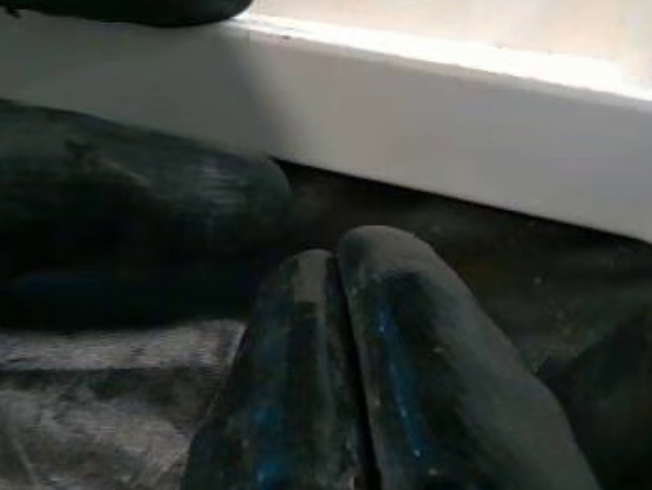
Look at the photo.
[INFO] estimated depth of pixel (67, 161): 0.084 m
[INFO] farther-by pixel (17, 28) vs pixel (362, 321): 0.065 m
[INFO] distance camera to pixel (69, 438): 0.126 m
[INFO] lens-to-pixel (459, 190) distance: 0.129 m
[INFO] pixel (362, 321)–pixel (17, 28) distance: 0.101 m
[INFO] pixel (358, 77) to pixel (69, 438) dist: 0.076 m
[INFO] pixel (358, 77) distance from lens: 0.121 m
